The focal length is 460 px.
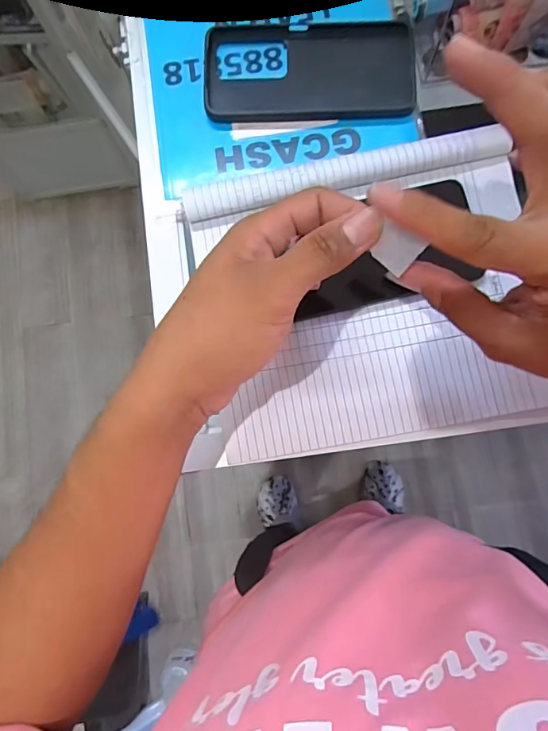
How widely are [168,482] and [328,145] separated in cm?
28.6

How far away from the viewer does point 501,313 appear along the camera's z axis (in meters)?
0.22

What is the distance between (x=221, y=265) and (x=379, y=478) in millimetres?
1176

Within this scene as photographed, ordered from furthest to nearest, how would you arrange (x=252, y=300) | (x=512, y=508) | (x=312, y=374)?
(x=512, y=508)
(x=312, y=374)
(x=252, y=300)

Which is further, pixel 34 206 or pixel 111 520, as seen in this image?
pixel 34 206

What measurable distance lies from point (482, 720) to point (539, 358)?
15.6 cm

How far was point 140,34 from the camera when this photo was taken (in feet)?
1.27

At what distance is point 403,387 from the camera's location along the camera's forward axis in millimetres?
330

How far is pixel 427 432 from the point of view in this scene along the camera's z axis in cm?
32.5

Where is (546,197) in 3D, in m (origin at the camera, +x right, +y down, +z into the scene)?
(0.118, -0.072, 0.197)

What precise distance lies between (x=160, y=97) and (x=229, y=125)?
63 mm

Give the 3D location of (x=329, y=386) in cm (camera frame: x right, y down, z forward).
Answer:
(4.0, 1.5, 33.2)

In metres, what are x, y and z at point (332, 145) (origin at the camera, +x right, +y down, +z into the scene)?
(0.047, -0.178, 0.369)

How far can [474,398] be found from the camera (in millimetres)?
327

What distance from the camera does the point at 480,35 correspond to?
12.88 inches

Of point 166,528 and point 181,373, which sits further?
point 166,528

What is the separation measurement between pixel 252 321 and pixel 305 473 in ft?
3.84

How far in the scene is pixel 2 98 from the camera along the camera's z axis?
1.10m

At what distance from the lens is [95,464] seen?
234 millimetres

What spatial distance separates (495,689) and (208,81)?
17.05 inches

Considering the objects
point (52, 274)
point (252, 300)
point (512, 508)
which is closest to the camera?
point (252, 300)

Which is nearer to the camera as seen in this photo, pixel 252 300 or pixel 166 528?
pixel 252 300

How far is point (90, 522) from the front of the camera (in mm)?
241
